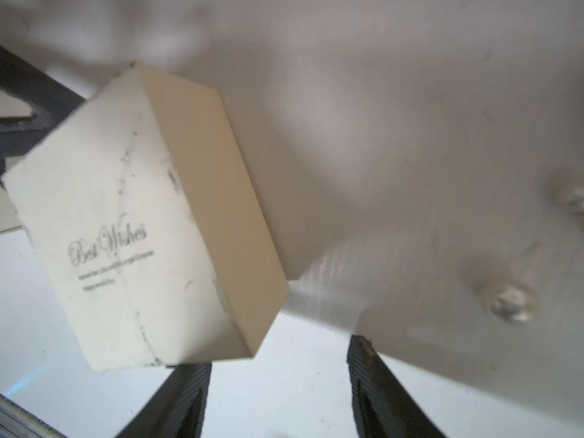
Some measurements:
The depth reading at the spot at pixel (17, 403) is 23 cm.
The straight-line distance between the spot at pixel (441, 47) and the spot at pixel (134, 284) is 11 cm.
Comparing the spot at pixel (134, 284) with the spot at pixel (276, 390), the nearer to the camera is the spot at pixel (134, 284).
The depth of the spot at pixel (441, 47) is 7 cm.
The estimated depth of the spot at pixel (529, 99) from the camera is 7 cm.
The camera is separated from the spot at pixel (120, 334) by 8 cm.
